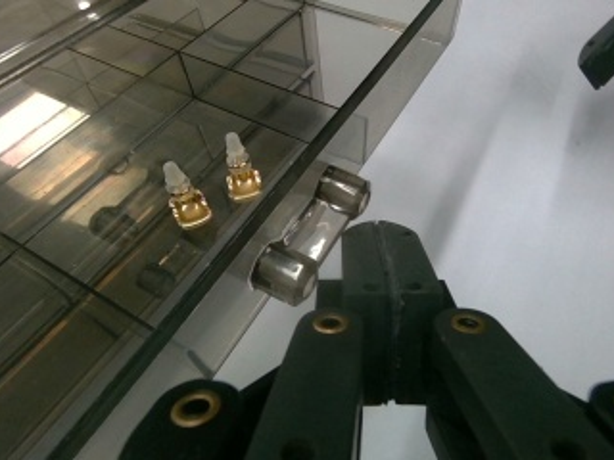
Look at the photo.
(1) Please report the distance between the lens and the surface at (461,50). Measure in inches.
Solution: 10.6 inches
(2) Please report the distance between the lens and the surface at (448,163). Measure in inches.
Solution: 8.4 inches
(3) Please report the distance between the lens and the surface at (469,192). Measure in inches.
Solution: 7.9 inches
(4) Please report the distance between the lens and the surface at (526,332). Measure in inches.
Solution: 6.3 inches
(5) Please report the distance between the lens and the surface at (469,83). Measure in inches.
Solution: 9.9 inches
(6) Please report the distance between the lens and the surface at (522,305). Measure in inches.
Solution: 6.5 inches
